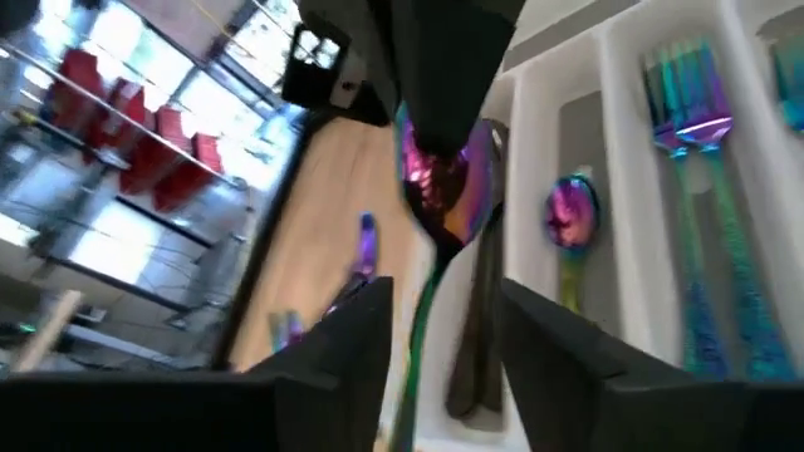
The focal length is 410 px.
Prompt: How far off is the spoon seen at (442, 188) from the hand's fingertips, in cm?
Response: 3.2 cm

